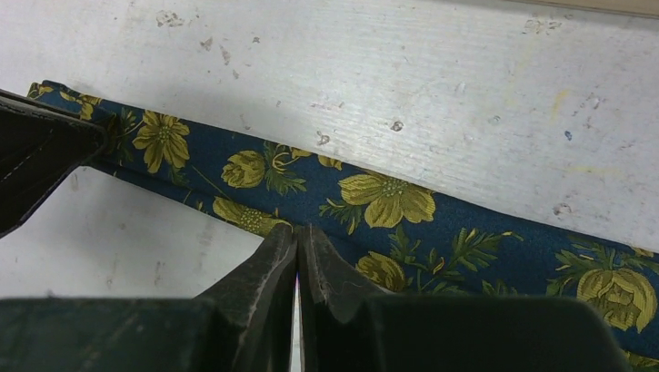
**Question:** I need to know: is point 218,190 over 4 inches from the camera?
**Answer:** Yes

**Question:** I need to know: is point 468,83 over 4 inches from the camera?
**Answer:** Yes

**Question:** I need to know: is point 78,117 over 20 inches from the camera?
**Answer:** No

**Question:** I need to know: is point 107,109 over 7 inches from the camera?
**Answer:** Yes

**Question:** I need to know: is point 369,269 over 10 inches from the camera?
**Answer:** No

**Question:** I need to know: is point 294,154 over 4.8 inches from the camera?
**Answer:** Yes

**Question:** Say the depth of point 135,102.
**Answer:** 9.4 inches

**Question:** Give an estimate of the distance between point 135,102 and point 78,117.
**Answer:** 1.4 inches

